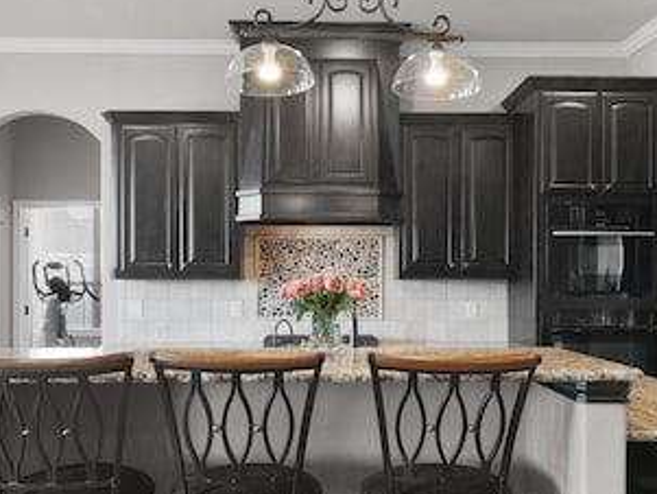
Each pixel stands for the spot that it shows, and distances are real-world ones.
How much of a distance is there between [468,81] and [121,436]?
175cm

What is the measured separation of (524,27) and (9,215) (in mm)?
4787

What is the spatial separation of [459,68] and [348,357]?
1112 mm

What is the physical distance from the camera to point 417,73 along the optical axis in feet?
9.38

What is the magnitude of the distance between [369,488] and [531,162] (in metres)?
2.97

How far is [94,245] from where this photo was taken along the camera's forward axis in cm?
787

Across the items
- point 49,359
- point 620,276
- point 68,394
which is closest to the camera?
point 49,359

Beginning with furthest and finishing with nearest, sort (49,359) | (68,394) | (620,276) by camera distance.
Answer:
(620,276) → (68,394) → (49,359)

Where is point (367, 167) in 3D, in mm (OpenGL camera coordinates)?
(233, 464, -4718)

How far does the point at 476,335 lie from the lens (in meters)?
5.17

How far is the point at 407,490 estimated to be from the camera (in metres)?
2.07

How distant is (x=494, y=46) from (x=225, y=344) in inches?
105

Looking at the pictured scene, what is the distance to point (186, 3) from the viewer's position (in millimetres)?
4577

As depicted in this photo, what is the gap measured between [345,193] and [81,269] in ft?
13.6

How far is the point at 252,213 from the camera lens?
4.73 meters

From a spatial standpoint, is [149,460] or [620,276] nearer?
[149,460]

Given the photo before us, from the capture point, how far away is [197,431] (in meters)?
2.53

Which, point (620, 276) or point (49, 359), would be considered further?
point (620, 276)

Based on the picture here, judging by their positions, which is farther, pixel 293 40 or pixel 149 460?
pixel 293 40

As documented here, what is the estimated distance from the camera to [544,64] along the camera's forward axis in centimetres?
540

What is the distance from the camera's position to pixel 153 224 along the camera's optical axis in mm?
4928

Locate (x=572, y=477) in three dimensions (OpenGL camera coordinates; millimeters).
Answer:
(657, -620, -2081)

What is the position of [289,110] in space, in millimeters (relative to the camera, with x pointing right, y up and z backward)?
(-231, 796, -4721)
